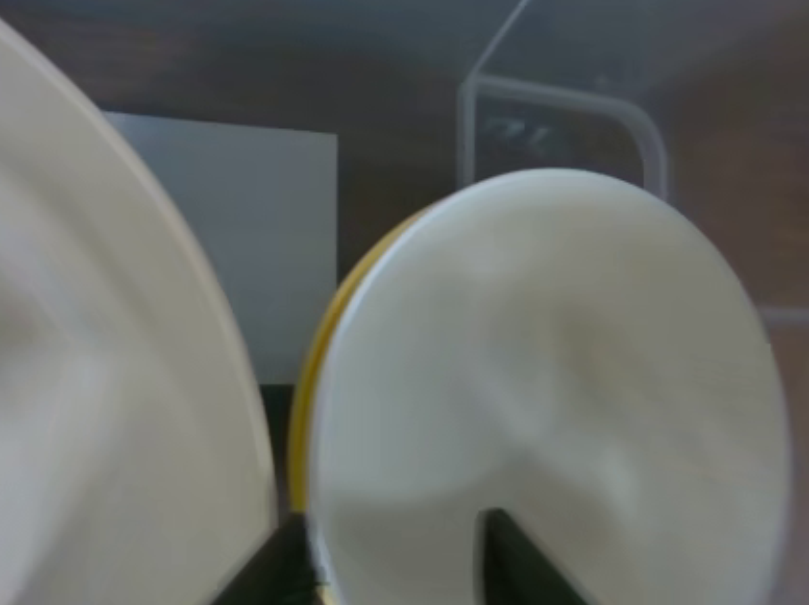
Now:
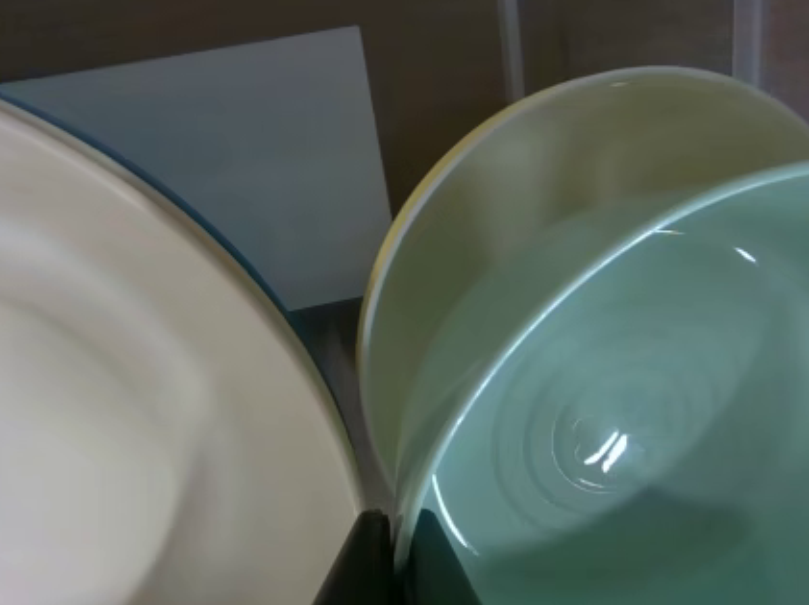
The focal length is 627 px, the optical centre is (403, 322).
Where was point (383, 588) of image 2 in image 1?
on the gripper
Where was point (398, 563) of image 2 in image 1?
on the gripper
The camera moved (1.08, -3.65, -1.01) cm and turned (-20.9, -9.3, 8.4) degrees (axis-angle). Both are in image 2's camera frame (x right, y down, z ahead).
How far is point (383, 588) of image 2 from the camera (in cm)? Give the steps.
Match in image 1: it moves with the camera, so can't triangulate
Estimated depth ≈ 7.2 cm
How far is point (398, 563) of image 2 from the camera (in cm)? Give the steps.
Match in image 1: it moves with the camera, so can't triangulate
Estimated depth ≈ 8.2 cm
